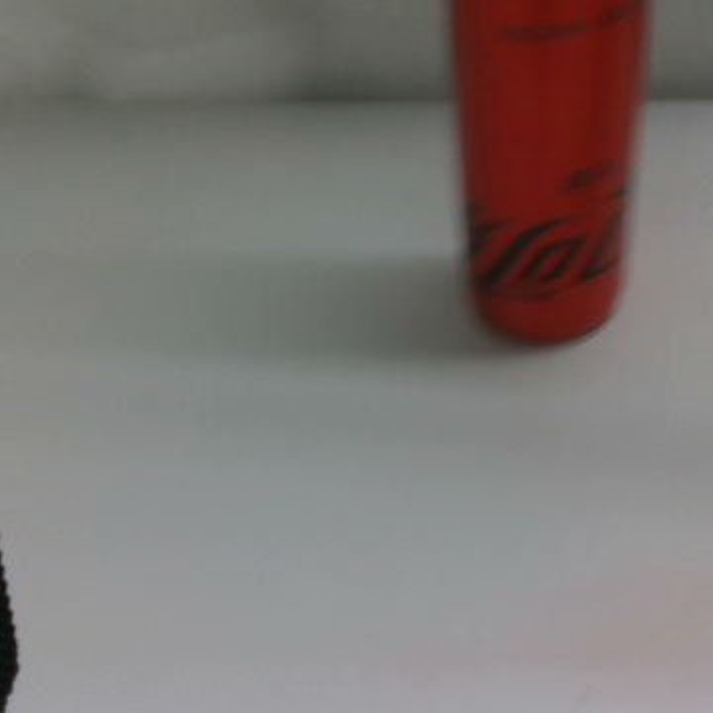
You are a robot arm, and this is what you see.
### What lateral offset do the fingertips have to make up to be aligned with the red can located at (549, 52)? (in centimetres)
For the red can located at (549, 52): 4.7 cm right.

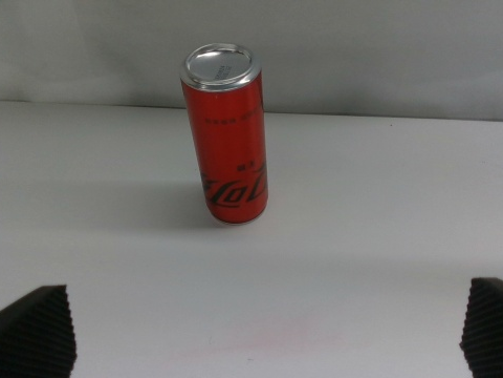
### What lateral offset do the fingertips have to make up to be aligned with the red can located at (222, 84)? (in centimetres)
For the red can located at (222, 84): 2.7 cm left.

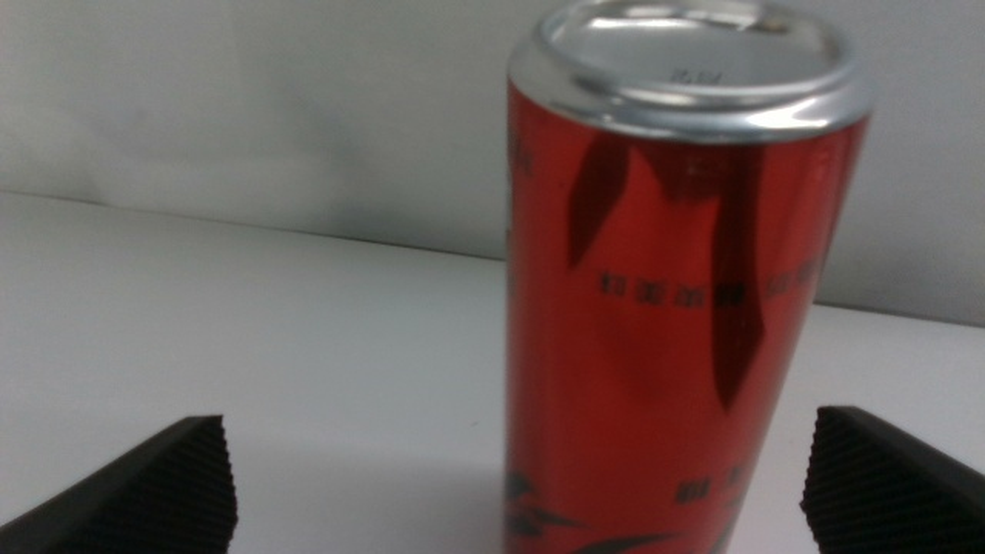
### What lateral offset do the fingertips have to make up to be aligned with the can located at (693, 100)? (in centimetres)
For the can located at (693, 100): 2.7 cm right.

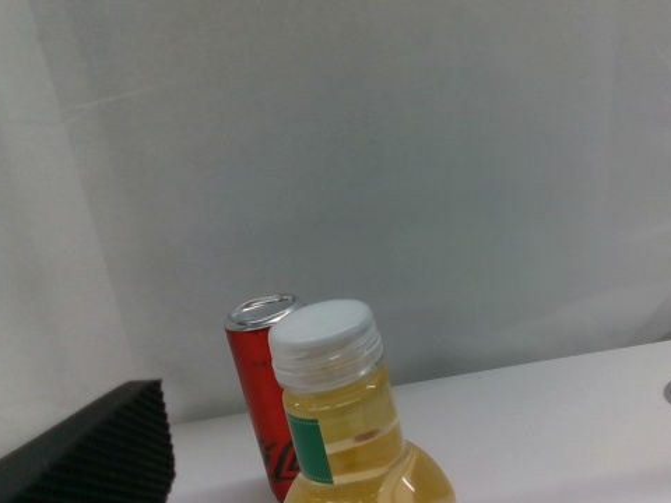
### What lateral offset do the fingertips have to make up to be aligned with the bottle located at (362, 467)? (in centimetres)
For the bottle located at (362, 467): 2.2 cm left.

